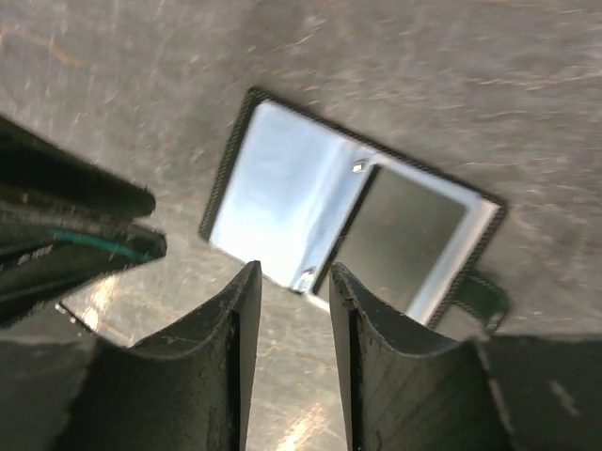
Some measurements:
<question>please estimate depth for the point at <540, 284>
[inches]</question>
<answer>7.5</answer>
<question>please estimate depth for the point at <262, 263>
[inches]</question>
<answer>9.1</answer>
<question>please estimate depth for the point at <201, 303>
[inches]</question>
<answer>10.3</answer>
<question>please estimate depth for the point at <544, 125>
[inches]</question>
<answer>7.0</answer>
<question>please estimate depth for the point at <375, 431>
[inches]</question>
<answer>2.9</answer>
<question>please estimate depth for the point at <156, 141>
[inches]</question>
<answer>9.8</answer>
